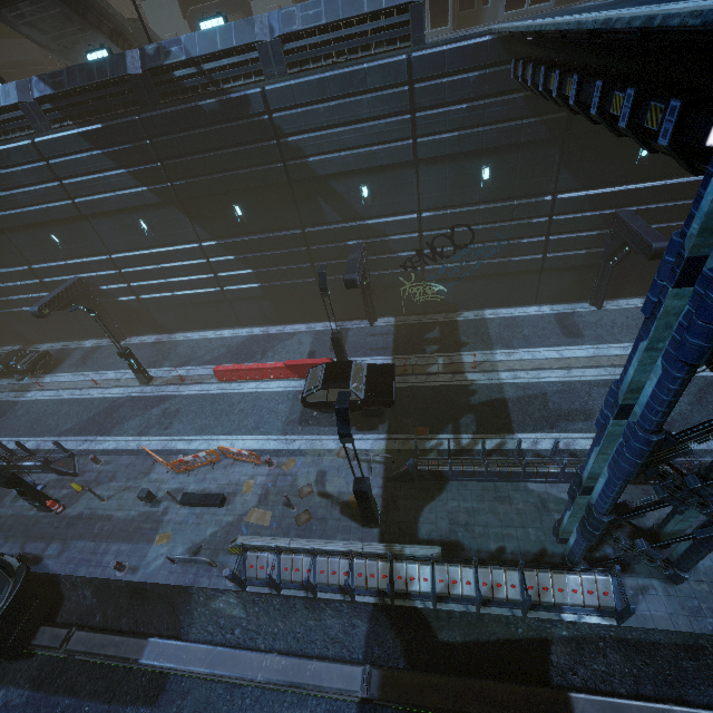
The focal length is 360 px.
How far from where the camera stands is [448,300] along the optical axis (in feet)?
66.9

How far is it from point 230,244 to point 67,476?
13.7 meters

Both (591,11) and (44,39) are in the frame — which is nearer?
(591,11)

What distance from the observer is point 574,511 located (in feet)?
31.2

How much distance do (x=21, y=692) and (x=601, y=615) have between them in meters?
17.8

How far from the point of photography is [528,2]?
21812 mm

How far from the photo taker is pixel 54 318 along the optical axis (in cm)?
2522

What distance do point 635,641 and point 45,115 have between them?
29.7m

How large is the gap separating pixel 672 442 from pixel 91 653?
660 inches

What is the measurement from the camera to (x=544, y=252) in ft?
59.4

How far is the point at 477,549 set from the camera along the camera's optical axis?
11234 mm

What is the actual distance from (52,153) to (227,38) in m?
10.5

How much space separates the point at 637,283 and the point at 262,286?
66.5ft

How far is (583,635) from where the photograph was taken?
9.59 m

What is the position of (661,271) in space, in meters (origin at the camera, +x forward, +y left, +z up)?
(5.26, -4.49, 1.26)

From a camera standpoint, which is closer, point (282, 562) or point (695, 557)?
point (695, 557)

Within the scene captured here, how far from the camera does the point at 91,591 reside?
1293cm

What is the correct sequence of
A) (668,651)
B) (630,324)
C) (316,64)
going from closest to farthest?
(668,651), (316,64), (630,324)

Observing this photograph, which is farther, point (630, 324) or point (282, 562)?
point (630, 324)

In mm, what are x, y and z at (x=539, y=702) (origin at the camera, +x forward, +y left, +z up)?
(8781, -4514, -8521)

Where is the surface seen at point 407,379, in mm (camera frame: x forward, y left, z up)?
(17359, -2468, -1112)

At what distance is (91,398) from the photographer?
20.8m

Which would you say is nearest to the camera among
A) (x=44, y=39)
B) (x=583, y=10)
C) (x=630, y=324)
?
(x=583, y=10)
